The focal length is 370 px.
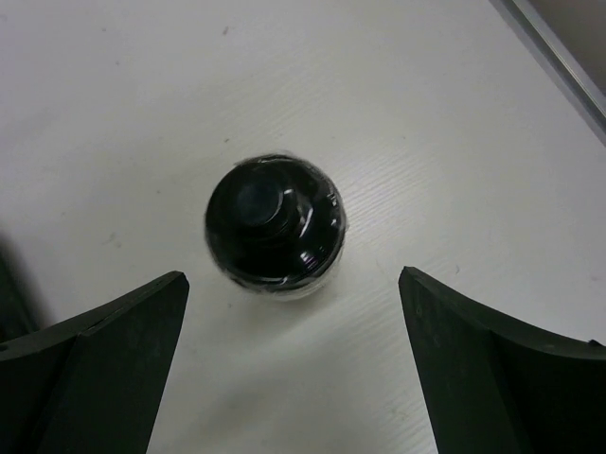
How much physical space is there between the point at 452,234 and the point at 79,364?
0.770ft

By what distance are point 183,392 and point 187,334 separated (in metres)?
0.037

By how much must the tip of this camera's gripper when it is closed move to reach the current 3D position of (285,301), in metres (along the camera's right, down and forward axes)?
(-0.008, 0.029, 0.102)

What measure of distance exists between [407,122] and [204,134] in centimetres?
15.0

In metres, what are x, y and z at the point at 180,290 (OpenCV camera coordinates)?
(-0.047, 0.023, 0.142)

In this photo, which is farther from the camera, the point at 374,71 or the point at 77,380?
the point at 374,71

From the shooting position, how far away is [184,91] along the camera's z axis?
0.925ft

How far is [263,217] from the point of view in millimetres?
116

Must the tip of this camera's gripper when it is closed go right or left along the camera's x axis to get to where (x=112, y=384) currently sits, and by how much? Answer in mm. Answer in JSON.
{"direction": "left", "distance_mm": 44}

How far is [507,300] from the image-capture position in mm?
249

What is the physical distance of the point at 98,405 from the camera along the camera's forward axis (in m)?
0.087

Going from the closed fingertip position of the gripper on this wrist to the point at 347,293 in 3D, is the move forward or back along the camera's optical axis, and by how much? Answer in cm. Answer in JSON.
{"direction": "forward", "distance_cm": 10.3}

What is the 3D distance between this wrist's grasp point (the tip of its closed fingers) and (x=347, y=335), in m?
0.115

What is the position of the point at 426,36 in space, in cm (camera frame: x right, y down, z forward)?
(9.5, -15.0, 28.6)

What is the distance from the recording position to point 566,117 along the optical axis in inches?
10.71

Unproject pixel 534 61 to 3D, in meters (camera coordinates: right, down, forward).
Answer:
(0.176, -0.129, 0.281)

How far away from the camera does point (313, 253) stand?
0.144 metres

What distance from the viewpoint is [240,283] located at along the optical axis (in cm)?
15.5

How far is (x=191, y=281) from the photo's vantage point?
256mm

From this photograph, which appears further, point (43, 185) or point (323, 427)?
point (43, 185)

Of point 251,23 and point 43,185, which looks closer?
point 43,185

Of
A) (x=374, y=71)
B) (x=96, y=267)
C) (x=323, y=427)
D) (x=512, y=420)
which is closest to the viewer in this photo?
(x=512, y=420)

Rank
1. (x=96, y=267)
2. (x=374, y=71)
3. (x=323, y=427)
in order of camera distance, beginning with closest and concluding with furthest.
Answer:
(x=323, y=427) < (x=96, y=267) < (x=374, y=71)

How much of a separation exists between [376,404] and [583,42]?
31.3 cm

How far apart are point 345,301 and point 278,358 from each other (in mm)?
58

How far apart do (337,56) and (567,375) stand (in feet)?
0.914

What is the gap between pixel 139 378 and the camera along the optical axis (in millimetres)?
107
